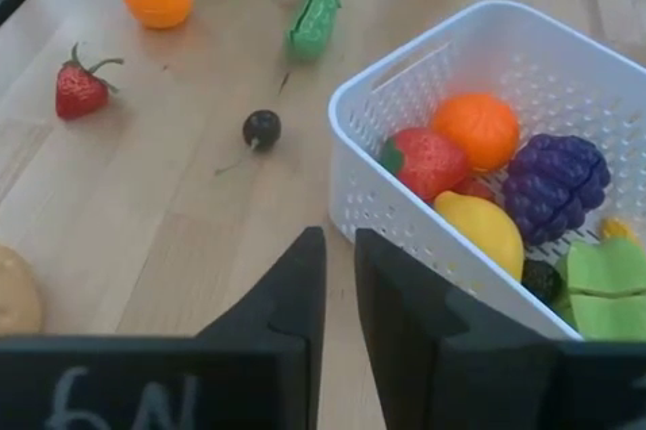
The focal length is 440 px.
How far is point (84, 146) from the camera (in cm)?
28.0
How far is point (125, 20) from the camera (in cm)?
35.5
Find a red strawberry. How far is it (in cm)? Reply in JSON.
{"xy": [81, 89], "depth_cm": 27.5}
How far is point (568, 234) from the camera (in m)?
0.26
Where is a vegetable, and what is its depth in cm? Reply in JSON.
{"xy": [307, 37], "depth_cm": 31.3}
